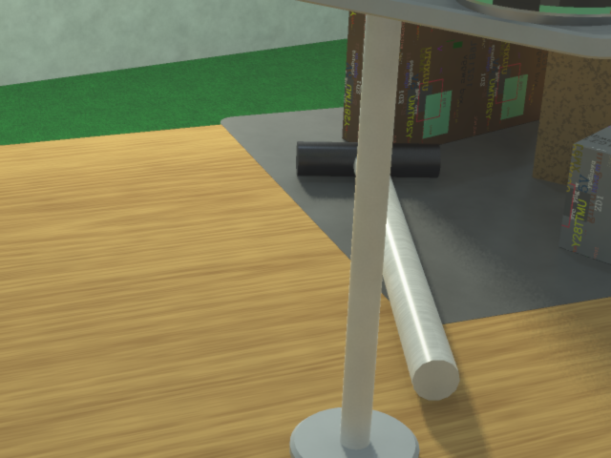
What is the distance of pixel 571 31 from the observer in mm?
369

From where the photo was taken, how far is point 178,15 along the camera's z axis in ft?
12.080

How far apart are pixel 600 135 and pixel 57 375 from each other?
1.287ft

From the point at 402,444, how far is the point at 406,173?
362 mm

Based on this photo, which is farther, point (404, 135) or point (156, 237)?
point (404, 135)

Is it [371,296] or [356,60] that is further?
[356,60]

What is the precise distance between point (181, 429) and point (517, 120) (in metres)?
0.549

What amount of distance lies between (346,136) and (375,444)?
0.450 m

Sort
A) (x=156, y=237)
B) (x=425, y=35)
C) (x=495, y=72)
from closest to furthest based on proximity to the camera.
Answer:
1. (x=156, y=237)
2. (x=425, y=35)
3. (x=495, y=72)

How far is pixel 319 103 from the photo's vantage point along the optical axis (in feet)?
11.132

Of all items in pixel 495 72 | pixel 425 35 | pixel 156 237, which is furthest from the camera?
pixel 495 72

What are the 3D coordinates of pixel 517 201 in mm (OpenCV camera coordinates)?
(159, -20, 848)

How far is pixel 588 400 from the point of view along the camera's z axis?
600 mm

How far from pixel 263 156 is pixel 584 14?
56.1cm

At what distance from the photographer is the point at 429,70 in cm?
91.6

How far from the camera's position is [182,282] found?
706mm

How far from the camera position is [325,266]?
735 mm

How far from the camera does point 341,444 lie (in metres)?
0.541

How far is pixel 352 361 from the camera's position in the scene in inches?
20.42

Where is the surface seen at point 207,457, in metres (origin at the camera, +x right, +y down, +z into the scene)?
(-0.047, 0.109, 0.541)

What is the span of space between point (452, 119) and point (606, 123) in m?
0.147

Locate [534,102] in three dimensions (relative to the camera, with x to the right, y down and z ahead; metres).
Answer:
(0.205, -0.113, 1.013)

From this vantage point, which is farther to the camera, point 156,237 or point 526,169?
point 526,169
